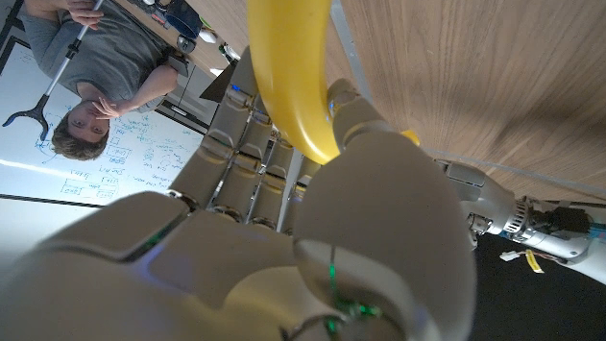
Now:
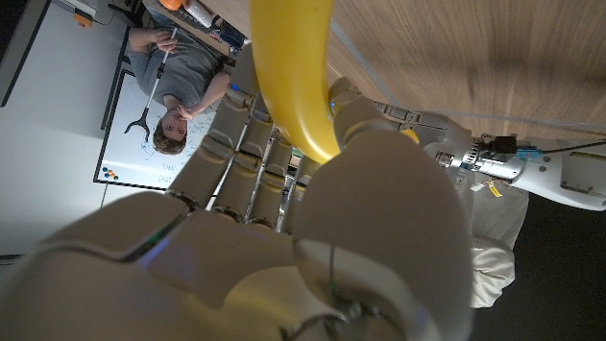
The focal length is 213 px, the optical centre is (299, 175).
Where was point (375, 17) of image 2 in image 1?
[409, 27]
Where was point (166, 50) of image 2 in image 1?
[85, 23]
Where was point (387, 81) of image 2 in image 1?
[383, 110]
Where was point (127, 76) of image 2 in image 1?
[18, 47]
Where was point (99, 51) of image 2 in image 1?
out of view
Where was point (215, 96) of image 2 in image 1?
[156, 93]
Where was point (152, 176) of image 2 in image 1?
[52, 185]
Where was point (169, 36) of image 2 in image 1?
[91, 7]
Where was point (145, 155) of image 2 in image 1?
[42, 156]
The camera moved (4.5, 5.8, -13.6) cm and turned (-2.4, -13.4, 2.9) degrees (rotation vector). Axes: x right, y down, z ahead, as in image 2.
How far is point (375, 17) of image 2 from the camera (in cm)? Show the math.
Same point in image 1: (409, 27)
Lens distortion: small, but non-square pixels can throw off triangulation
Depth by eye ≈ 33.1 cm
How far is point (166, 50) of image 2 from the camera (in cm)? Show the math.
Same point in image 1: (85, 23)
Lens distortion: small, but non-square pixels can throw off triangulation
Depth by eye ≈ 113.2 cm
